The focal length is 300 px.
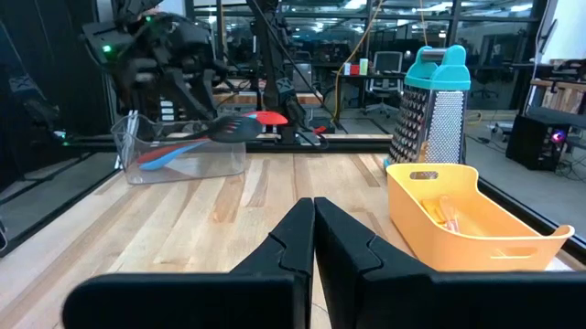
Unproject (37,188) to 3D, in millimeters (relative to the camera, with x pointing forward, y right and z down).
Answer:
(2338, -2010, 185)

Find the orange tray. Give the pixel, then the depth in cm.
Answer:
(439, 238), 31.0 cm

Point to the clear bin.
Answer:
(229, 157)

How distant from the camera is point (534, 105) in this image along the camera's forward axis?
343.0 centimetres

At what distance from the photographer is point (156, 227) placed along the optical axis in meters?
0.435

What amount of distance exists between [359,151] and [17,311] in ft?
2.226

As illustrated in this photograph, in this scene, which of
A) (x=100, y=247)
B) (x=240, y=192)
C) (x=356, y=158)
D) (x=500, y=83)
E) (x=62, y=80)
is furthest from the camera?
(x=500, y=83)

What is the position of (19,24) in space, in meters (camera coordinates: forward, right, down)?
(2.222, -2.034, -1.060)

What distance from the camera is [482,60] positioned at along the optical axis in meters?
4.047

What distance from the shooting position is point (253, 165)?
670 millimetres

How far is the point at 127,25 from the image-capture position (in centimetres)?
46.6

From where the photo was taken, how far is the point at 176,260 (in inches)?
14.50

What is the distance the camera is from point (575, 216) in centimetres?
216.8

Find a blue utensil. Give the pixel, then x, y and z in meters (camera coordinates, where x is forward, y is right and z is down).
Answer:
(169, 156), at (0.565, -0.230, -0.017)

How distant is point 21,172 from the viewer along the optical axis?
95.85 inches

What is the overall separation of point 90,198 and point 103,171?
7.66 inches

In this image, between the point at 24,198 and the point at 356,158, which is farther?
the point at 24,198

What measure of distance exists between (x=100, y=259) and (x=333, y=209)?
0.384 metres

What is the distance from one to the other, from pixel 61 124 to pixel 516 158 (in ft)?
12.765

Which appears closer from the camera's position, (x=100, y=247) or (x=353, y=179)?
(x=100, y=247)
